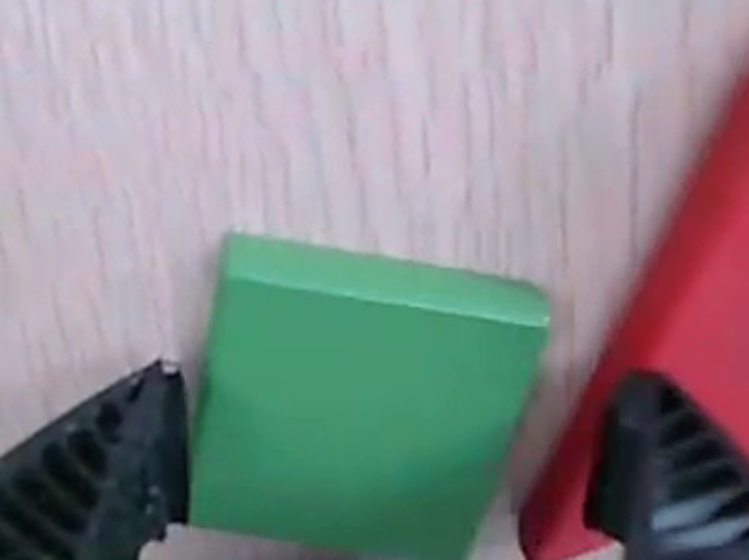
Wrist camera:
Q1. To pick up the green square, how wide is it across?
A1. 0.035 m

